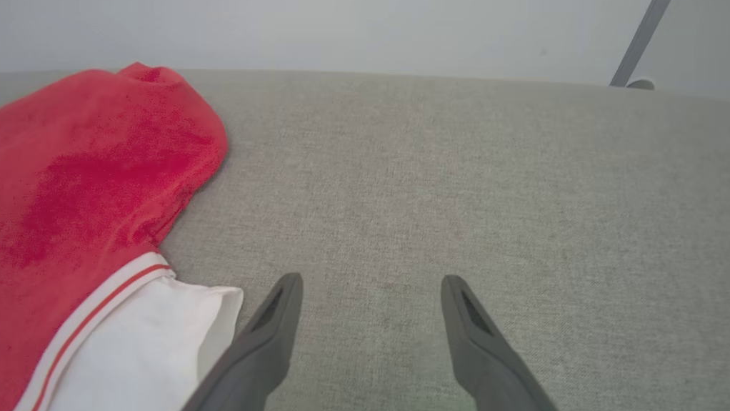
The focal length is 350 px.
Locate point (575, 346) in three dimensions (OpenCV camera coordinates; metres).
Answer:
(0.101, 0.068, 0.165)

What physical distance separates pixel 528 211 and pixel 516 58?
1.069 ft

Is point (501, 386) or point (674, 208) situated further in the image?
point (674, 208)

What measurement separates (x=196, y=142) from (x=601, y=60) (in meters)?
0.48

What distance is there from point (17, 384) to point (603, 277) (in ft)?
0.98

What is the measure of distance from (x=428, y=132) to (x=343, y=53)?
0.27 metres

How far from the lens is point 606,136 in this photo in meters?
0.26

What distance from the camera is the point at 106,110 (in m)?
0.21

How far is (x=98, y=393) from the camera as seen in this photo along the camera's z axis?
0.15 m

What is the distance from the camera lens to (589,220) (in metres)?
0.21

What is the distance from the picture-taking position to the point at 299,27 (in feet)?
1.52

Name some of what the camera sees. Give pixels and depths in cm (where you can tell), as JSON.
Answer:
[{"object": "garment", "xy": [53, 202]}, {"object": "grey metal leg", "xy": [646, 27], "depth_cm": 43.4}]

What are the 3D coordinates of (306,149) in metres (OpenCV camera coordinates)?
(-0.042, -0.040, 0.258)

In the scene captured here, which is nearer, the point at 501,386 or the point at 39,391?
the point at 501,386

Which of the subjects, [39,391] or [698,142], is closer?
[39,391]

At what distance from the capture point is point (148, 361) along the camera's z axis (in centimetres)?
15.4

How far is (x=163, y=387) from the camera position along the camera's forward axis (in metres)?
0.15

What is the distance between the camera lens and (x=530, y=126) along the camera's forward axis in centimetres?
27.3
